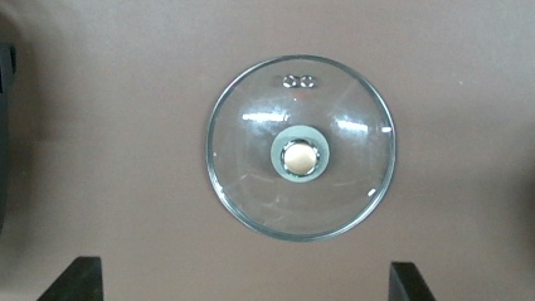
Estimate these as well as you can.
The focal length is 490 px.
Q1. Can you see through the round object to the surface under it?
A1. Yes, it is clear enough to show the surface underneath.

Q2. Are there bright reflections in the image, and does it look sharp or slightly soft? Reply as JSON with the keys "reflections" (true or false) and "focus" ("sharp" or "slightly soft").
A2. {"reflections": true, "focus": "slightly soft"}

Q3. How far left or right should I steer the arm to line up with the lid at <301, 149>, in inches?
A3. Roughly 1.5 in right for the lid at <301, 149>.

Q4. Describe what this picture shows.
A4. A round, clear glass lid with a pale knob in the middle lies on a plain beige-brown surface, with dark gripper parts showing at the edges of the view.

